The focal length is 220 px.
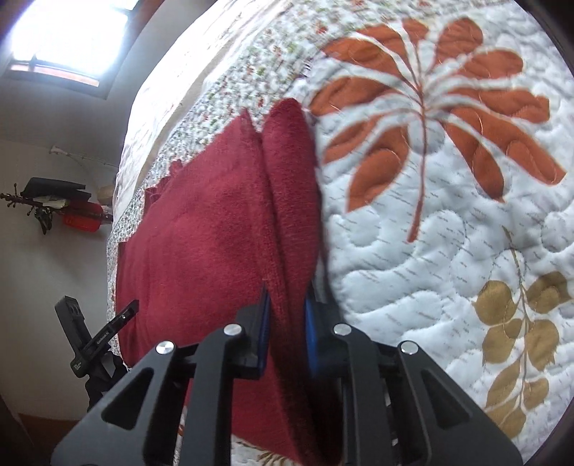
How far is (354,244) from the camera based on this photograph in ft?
0.310

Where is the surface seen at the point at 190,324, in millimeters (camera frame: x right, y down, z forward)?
(-82, 74, 160)

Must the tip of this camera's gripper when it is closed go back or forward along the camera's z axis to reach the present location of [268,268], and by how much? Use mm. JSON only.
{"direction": "back", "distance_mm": 24}

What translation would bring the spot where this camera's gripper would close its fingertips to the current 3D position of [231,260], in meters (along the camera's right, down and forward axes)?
(-0.037, -0.021, 0.009)

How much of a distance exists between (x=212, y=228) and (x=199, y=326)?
7.8cm

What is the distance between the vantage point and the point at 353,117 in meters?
0.098

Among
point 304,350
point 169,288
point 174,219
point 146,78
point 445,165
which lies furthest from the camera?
point 146,78

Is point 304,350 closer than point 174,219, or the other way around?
point 304,350

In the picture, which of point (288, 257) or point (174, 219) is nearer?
point (288, 257)

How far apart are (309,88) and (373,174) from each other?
3.33 inches

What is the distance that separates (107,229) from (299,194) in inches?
101.33

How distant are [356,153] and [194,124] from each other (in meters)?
0.293

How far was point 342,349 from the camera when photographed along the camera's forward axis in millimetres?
70

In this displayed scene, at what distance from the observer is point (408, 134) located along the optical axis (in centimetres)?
8.1

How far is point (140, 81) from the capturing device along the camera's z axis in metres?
1.179

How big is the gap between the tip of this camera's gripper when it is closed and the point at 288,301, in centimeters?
3.0

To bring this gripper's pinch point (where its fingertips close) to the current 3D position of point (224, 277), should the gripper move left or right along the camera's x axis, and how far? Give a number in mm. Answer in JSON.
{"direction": "left", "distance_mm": 43}

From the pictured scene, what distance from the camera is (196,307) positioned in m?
0.156

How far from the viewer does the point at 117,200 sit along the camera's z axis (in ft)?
2.276

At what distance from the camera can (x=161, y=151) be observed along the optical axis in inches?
14.64

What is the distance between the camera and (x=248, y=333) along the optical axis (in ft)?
0.258

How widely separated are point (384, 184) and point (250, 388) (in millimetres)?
142

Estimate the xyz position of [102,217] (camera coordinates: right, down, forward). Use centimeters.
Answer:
(-182.3, -18.1, 157.9)

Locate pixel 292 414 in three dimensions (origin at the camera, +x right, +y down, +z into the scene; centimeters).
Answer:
(0.2, 9.5, 8.8)

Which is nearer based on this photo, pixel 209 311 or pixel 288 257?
pixel 288 257

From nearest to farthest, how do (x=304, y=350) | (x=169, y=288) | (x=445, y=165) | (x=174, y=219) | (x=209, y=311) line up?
(x=445, y=165)
(x=304, y=350)
(x=209, y=311)
(x=169, y=288)
(x=174, y=219)

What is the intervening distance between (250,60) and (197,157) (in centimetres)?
14.5
